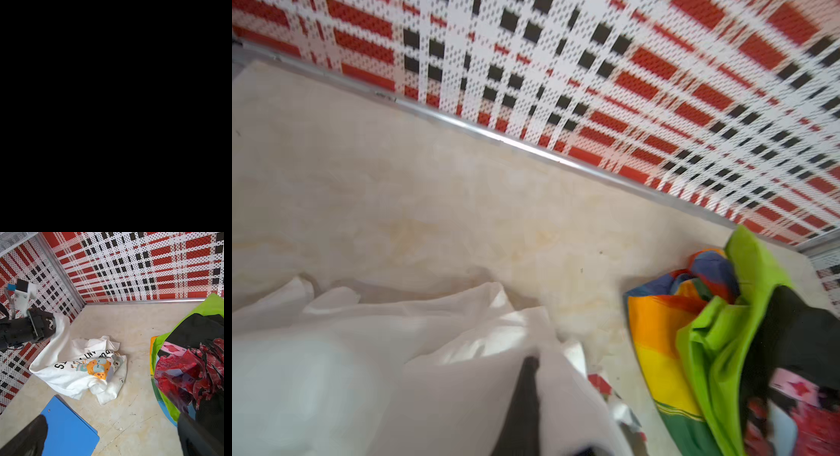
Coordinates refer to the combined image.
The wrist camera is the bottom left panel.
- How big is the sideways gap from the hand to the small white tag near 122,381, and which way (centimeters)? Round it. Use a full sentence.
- In the left-right direction, the small white tag near 122,381 is displaced from the claw by 3 cm right.
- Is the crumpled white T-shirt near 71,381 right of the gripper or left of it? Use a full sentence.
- The crumpled white T-shirt near 71,381 is positioned to the gripper's left.
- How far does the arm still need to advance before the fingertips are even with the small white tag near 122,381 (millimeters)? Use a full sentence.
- The approach depth from the fingertips to the small white tag near 122,381 is about 272 mm.
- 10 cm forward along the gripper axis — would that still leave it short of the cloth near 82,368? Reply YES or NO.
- YES.
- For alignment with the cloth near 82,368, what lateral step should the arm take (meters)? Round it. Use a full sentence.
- Taken left-right from the claw, the cloth near 82,368 is located 0.08 m left.
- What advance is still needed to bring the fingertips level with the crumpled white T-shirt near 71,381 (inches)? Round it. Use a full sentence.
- Looking down the gripper's axis, the fingertips are behind the crumpled white T-shirt near 71,381 by 9 in.
